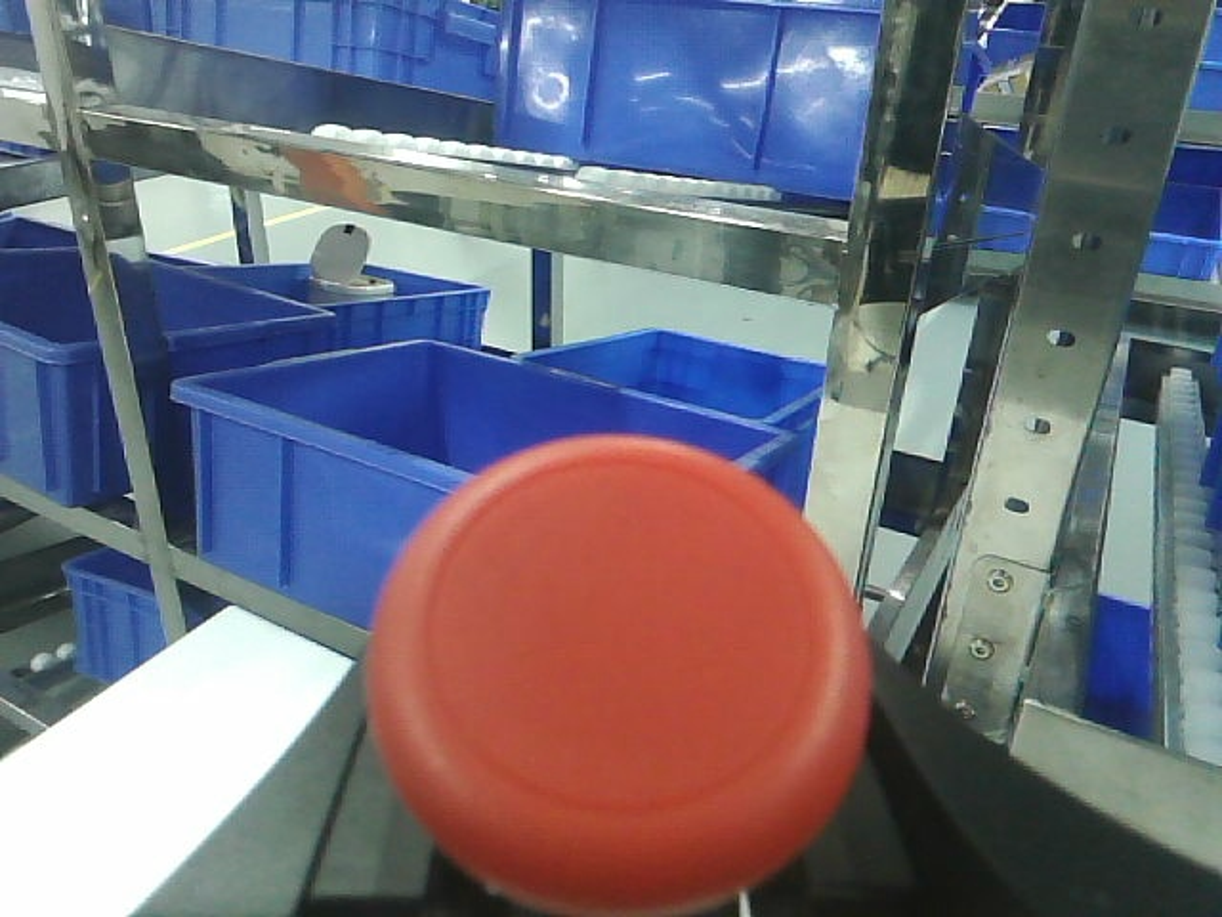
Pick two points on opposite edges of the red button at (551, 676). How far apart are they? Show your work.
Actual size ≈ 4.0 cm
Endpoints: (367, 676), (871, 676)
Apparent size = 871 - 367 = 504 px
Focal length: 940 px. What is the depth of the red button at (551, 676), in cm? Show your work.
Distance = focal length × actual size / apparent size = 940 × 4.0 / 504 = 7.5 cm
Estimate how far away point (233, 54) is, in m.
0.86
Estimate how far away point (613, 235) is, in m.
0.55
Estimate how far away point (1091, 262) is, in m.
0.46
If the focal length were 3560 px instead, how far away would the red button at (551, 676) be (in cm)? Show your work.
Distance = focal length × actual size / apparent size = 3560 × 4.0 / 504 = 28.3 cm
